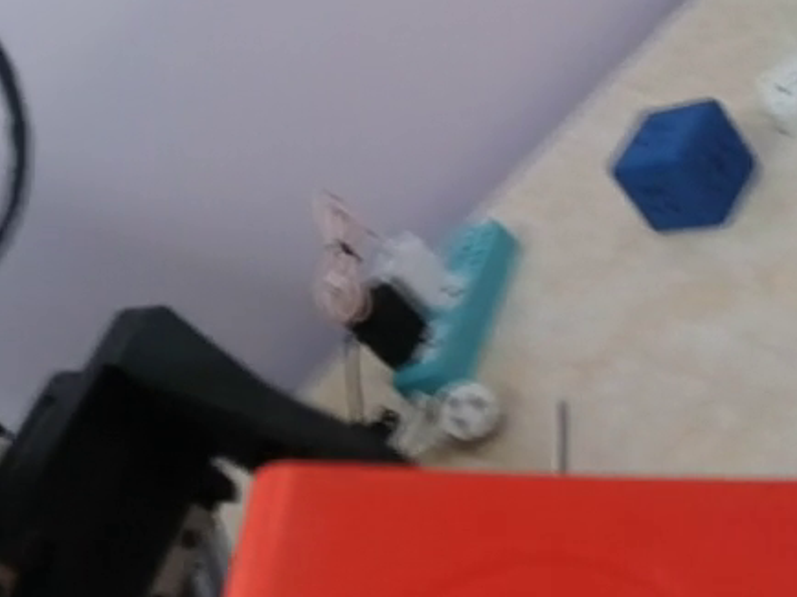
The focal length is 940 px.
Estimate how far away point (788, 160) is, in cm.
57.7
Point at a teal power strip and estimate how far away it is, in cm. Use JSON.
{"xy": [482, 252], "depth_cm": 68.1}
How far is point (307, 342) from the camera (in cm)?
82.4
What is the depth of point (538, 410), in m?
0.56
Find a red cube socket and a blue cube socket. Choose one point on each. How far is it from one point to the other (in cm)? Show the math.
Red cube socket: at (395, 592), depth ~ 7.5 cm
Blue cube socket: at (685, 166), depth ~ 54.6 cm
Offset across the image ~ 13.9 cm
Depth offset = 54.6 - 7.5 = 47.1 cm
Straight-line distance = sqrt(offset across the image**2 + depth offset**2) = sqrt(13.9**2 + 47.1**2) = 49.1 cm
